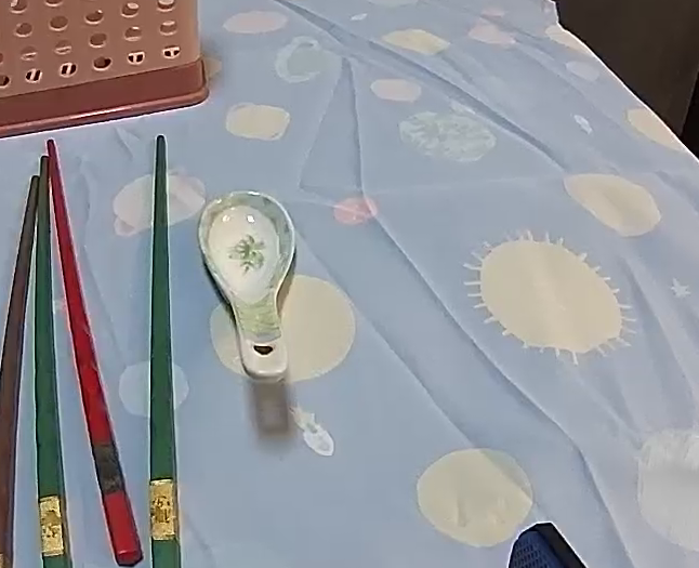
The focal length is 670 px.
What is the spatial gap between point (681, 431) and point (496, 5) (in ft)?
1.385

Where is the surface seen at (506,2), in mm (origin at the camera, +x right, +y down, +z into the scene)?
(144, -246, 543)

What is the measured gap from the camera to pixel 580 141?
0.360 metres

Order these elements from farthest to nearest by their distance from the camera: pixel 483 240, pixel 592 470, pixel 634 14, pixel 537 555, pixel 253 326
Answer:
pixel 634 14, pixel 483 240, pixel 253 326, pixel 592 470, pixel 537 555

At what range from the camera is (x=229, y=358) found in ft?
0.739

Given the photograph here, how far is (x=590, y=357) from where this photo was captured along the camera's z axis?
238 millimetres

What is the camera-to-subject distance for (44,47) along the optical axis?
0.313 m

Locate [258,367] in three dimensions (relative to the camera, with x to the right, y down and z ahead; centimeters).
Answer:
(-3.0, 2.8, 22.3)

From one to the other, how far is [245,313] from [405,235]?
0.080 metres

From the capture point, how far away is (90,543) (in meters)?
0.169

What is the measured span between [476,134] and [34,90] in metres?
0.239

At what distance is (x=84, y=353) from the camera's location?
0.217 meters

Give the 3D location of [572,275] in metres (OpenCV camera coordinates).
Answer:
(0.094, -0.005, 0.272)

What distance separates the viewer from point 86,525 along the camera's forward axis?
17.4 cm

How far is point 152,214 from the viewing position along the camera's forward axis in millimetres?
277

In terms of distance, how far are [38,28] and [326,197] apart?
6.93 inches

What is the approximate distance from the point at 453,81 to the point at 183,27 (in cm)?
16.5

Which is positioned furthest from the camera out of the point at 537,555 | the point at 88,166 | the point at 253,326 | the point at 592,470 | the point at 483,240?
the point at 88,166

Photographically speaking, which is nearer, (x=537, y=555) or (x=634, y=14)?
(x=537, y=555)

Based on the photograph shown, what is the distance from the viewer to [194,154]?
320 mm

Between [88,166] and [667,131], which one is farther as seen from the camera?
[667,131]

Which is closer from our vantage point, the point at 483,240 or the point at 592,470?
the point at 592,470

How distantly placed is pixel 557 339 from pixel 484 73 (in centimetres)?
23.2
